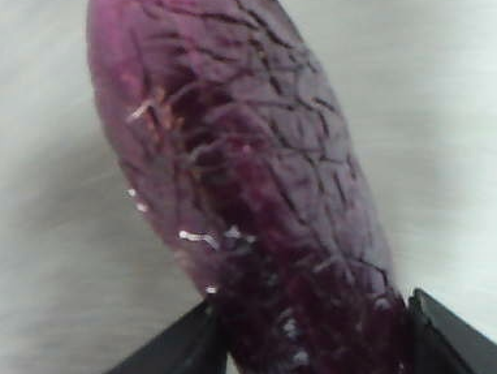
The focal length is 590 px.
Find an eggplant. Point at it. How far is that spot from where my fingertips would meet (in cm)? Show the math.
Where the fingertips would meet: pixel (319, 309), depth ≈ 13.3 cm
Eggplant: pixel (251, 203), depth ≈ 9.9 cm
Ahead = object depth - fingertip depth = 9.9 - 13.3 = -3.4 cm
Right of the fingertips ≈ -1.1 cm
Down from the fingertips ≈ -2.5 cm
Distance = sqrt(ahead^2 + right^2 + down^2) = sqrt((-3.4)^2 + (-1.1)^2 + (-2.5)^2) = 4.4 cm
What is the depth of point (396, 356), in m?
0.118
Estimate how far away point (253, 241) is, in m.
0.102
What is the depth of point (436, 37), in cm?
19.8
